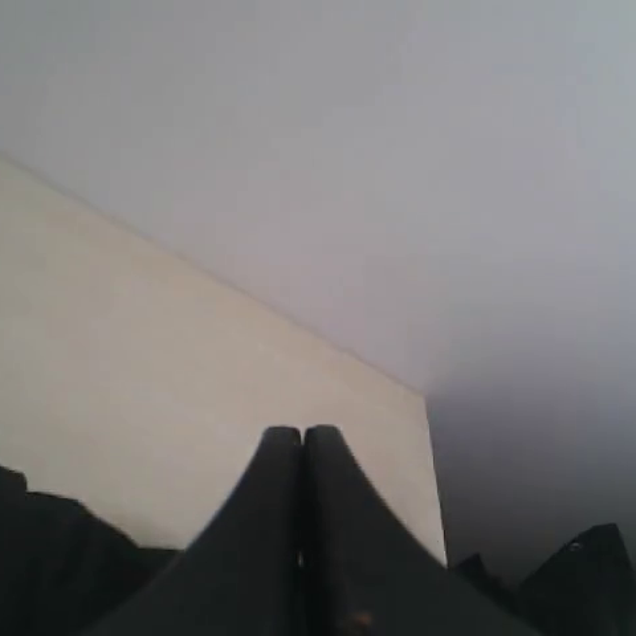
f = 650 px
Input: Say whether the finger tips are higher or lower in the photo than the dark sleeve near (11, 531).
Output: higher
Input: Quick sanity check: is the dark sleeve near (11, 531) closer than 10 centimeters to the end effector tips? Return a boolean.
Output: false
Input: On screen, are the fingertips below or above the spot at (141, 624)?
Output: above
